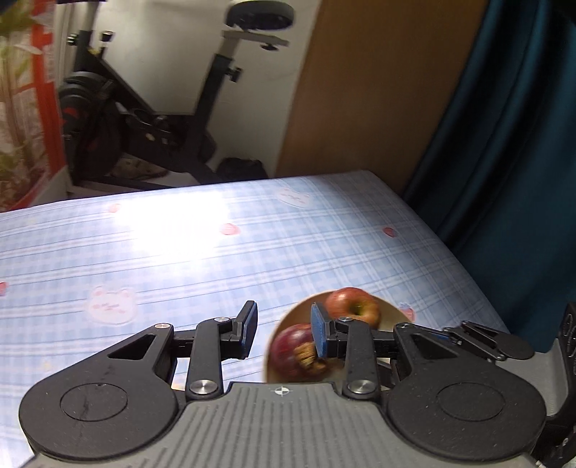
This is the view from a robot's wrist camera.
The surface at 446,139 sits 455 millimetres from the camera.
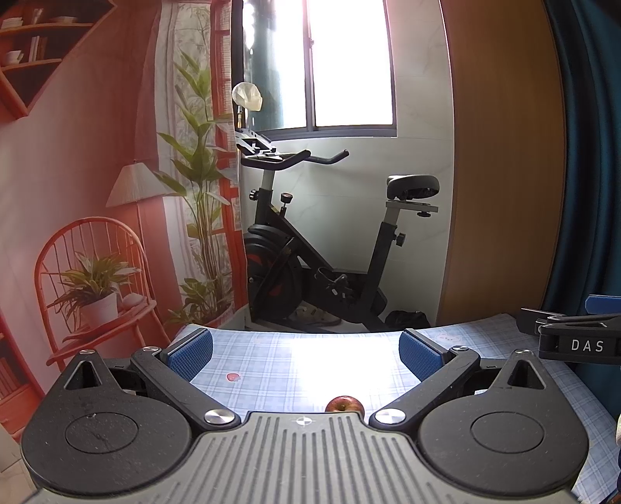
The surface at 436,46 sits 1070 millimetres from the camera.
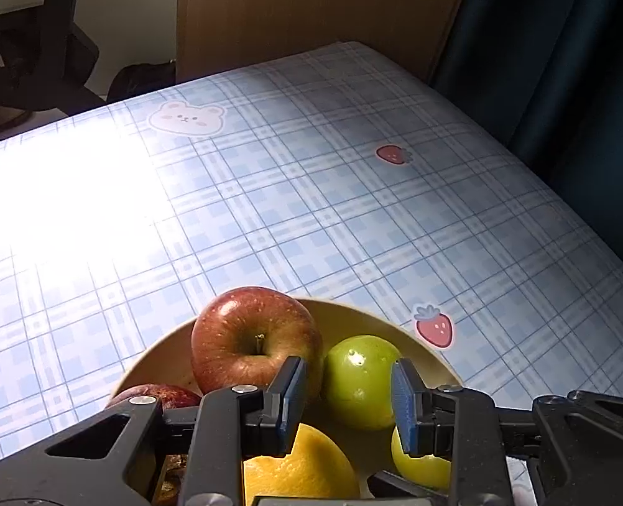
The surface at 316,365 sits 187 millimetres from the camera.
